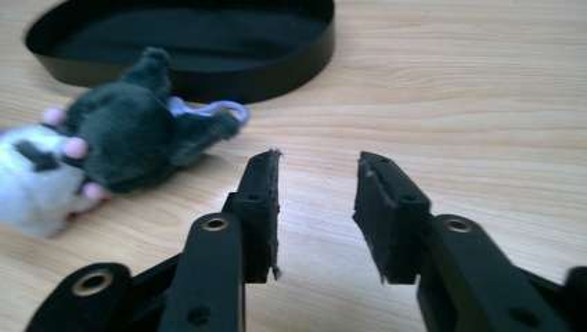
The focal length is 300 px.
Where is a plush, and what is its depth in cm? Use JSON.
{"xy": [108, 147], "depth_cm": 15.3}
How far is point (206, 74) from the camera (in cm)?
20.4
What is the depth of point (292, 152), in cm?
18.8
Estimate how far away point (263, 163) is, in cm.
9.5
